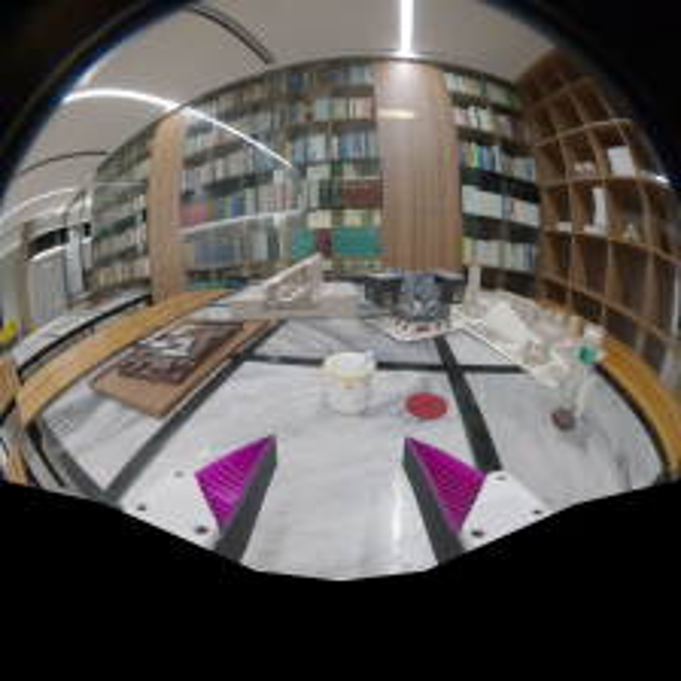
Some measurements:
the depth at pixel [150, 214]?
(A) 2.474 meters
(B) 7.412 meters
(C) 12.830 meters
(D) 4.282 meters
(A)
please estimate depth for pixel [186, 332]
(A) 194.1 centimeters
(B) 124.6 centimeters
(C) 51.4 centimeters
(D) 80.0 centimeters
(D)
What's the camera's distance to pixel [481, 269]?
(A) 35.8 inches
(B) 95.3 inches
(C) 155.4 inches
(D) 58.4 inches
(B)
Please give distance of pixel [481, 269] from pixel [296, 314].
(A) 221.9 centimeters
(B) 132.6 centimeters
(A)
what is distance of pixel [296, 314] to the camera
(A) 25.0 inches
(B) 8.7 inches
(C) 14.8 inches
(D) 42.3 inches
(D)
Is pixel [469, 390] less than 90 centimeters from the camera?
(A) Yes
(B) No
(A)
